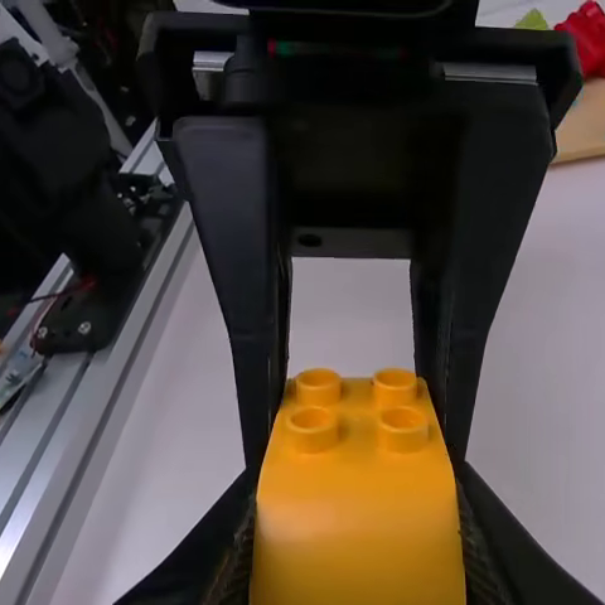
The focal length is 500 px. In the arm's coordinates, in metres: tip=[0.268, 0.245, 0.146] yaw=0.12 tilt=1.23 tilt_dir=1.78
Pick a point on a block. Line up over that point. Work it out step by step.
Block: at (357, 536)
Going straight down, the gripper lands at: (359, 489)
Error right in the image ≈ 0.003 m
Error up in the image ≈ -0.014 m
Image right, in the arm's axes = (cos(yaw), sin(yaw)) = (cos(0.12), sin(0.12)) = (0.993, 0.120)
Image up, in the arm's axes = (-sin(yaw), cos(yaw)) = (-0.120, 0.993)
Move = error right × image right + error up × image up = 0.003 × (0.993, 0.120) + (-0.014) × (-0.120, 0.993) = (0.005, -0.014) m
New position = tip + move = (0.268, 0.245) + (0.005, -0.014) = (0.273, 0.231) m
Distance to move = √(0.005² + (-0.014)²) = 0.015 m
Lined up before the move (within 0.02 m)? 0.015 < 0.02, so yes
